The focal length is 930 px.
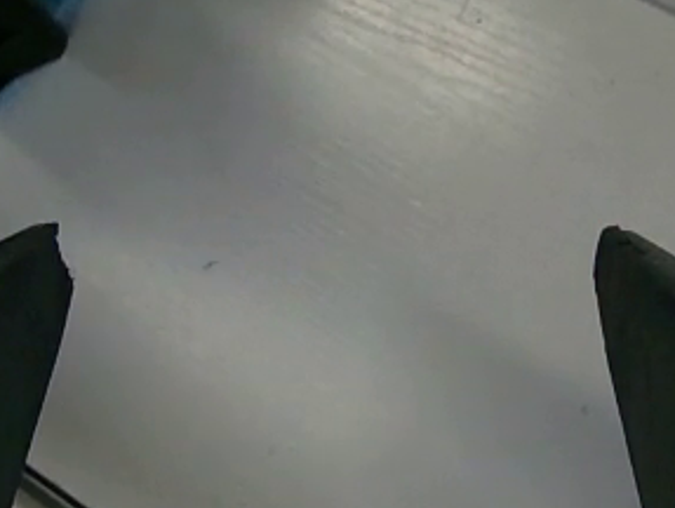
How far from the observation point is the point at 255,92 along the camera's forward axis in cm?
34.5

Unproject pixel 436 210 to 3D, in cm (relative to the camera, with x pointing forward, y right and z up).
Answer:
(33.2, 3.5, 1.6)

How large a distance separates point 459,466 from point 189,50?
0.601 feet

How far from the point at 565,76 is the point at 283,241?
119 millimetres

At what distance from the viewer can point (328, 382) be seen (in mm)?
348

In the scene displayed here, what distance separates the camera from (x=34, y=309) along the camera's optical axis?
0.139 meters

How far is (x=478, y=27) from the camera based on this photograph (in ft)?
1.054

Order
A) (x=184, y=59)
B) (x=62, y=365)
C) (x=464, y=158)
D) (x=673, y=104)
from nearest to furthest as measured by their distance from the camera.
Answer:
(x=673, y=104)
(x=464, y=158)
(x=184, y=59)
(x=62, y=365)

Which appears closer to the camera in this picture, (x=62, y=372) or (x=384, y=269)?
(x=384, y=269)

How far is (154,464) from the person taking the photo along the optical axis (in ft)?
1.209

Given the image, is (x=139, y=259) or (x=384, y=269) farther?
(x=139, y=259)

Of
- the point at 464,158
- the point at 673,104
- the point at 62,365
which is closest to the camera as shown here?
the point at 673,104

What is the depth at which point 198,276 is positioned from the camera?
35.7 centimetres

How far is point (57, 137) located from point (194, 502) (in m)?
0.151

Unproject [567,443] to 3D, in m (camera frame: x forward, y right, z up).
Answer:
(0.327, 0.080, -0.065)

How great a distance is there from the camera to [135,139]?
35.9 cm

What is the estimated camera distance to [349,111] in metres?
0.336

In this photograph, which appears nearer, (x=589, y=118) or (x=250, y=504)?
(x=589, y=118)

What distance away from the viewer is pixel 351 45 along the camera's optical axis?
334 mm

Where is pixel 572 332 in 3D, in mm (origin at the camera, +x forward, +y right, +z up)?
(323, 81, -27)

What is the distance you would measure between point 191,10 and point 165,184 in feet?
0.222

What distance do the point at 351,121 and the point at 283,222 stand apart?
0.150ft

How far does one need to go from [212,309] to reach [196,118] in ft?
0.238
